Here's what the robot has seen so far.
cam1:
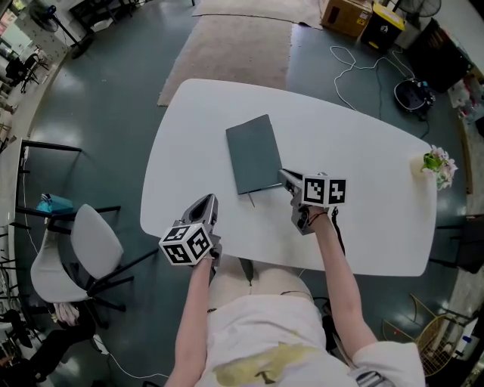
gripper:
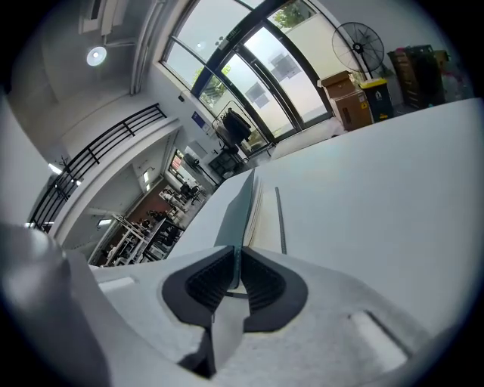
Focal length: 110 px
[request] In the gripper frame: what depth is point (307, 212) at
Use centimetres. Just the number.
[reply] 16.6
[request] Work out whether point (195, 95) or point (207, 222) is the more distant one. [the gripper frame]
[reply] point (195, 95)
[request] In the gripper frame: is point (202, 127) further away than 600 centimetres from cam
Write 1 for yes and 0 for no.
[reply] 0
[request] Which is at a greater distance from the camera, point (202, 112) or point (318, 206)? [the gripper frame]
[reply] point (202, 112)
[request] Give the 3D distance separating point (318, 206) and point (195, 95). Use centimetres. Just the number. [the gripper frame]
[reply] 391.7
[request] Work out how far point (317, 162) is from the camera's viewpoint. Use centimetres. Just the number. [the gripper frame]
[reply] 22.0
